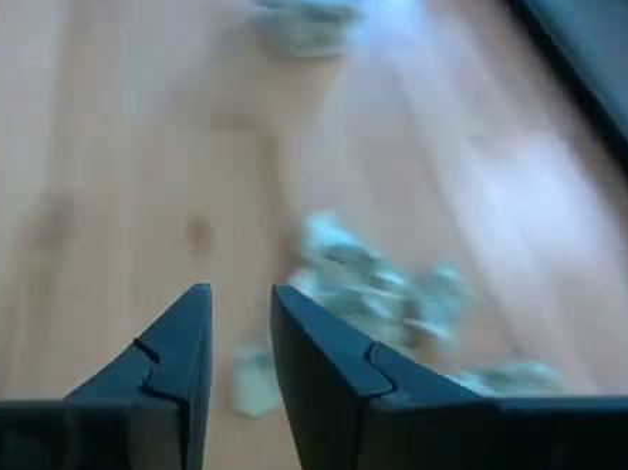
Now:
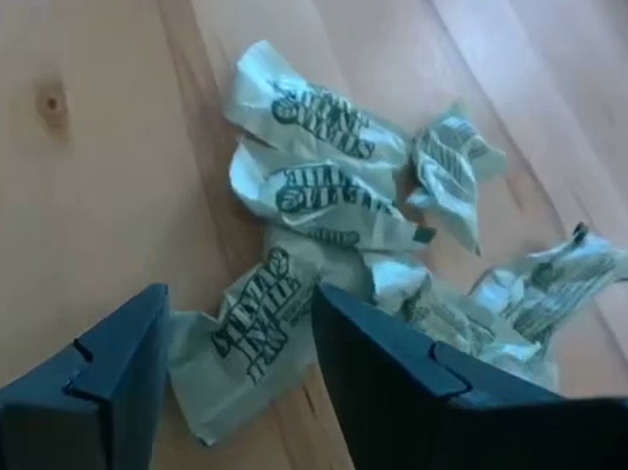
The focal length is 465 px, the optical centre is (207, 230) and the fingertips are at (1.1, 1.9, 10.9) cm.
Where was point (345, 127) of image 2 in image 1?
[369, 268]
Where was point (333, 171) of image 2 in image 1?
[355, 293]
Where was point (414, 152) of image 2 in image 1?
[415, 290]
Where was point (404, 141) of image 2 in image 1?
[410, 282]
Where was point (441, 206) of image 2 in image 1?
[425, 326]
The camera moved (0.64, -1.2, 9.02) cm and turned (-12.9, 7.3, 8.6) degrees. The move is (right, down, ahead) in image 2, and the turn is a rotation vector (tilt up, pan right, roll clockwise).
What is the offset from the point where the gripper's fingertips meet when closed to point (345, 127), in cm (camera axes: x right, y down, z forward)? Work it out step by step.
Match in image 1: (369, 268)
Lens distortion: small
Corrected for the turn = (369, 268) rotated by (12.9, -7.3, -8.6) degrees = (303, 144)
Disparity in x = 303 - 345 = -42 px
Pixels from centre = 303 - 207 = 96 px
Depth = (focal length · move right - pixels from centre · move ahead) / disparity = (465 · 0.64 - 96 · 9.02) / (-42) = (297.6 - 865.92) / (-42) = -568.32 / (-42) = 13.5 cm
Right of the camera = (x - centre x) · depth / focal length = (345 - 207) · 13.5 / 465 = 4.0 cm
Down from the camera = (y - centre y) · depth / focal length = (127 - 230) · 13.5 / 465 = -3.0 cm
From the fingertips = (right, down, depth) - fingertips = (4.0, -3.0, 13.5) - (1.1, 1.9, 10.9) = (2.9, -4.9, 2.6) cm
Between the fingers? no
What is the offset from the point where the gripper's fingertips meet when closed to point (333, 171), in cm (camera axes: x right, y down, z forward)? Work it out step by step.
Match in image 1: (355, 293)
Lens distortion: small
Corrected for the turn = (355, 293) rotated by (12.9, -7.3, -8.6) degrees = (292, 170)
Disparity in x = 292 - 333 = -41 px
Pixels from centre = 292 - 207 = 85 px
Depth = (focal length · move right - pixels from centre · move ahead) / disparity = (465 · 0.64 - 85 · 9.02) / (-41) = (297.6 - 766.7) / (-41) = -469.1 / (-41) = 11.4 cm
Right of the camera = (x - centre x) · depth / focal length = (333 - 207) · 11.4 / 465 = 3.1 cm
Down from the camera = (y - centre y) · depth / focal length = (171 - 230) · 11.4 / 465 = -1.4 cm
From the fingertips = (right, down, depth) - fingertips = (3.1, -1.4, 11.4) - (1.1, 1.9, 10.9) = (2.0, -3.3, 0.5) cm
Between the fingers? no
